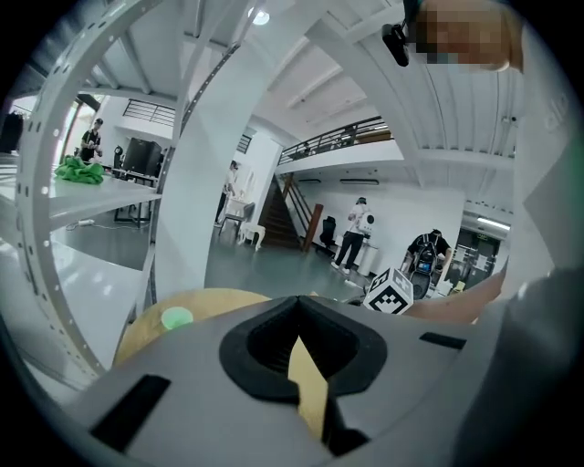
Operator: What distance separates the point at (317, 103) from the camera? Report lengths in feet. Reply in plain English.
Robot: Roughly 15.2 ft from the viewpoint.
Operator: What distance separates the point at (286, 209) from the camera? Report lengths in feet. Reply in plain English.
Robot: Roughly 14.7 ft from the viewpoint.
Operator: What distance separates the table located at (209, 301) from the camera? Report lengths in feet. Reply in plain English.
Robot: Roughly 1.4 ft from the viewpoint.
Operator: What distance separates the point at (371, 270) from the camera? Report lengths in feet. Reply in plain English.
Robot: Roughly 10.6 ft from the viewpoint.
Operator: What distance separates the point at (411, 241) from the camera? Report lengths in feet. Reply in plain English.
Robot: Roughly 8.6 ft from the viewpoint.
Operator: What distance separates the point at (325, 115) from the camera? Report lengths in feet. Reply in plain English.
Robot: Roughly 16.6 ft from the viewpoint.
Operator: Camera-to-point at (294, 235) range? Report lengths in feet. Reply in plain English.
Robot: 13.0 ft.
